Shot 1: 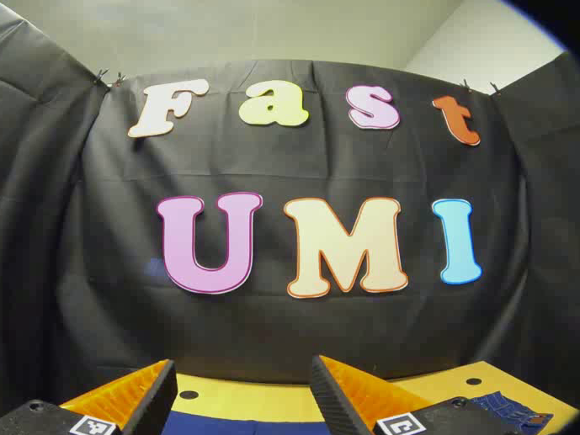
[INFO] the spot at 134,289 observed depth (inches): 26.9
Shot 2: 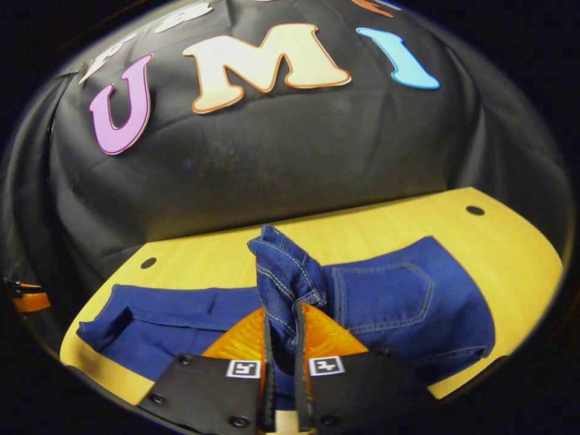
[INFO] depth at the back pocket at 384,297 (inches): 7.6
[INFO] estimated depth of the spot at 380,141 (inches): 15.4
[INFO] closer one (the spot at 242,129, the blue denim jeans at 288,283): blue denim jeans at 288,283
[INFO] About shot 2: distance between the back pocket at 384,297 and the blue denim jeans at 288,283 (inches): 5.0
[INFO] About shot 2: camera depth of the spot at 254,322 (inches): 4.2
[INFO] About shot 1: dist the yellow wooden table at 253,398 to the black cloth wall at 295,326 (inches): 10.0
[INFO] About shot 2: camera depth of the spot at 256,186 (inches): 17.9
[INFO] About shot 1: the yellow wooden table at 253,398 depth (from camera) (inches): 19.0
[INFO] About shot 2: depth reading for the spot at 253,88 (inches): 13.0
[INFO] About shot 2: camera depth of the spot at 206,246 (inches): 18.9
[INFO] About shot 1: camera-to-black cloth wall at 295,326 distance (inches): 26.9
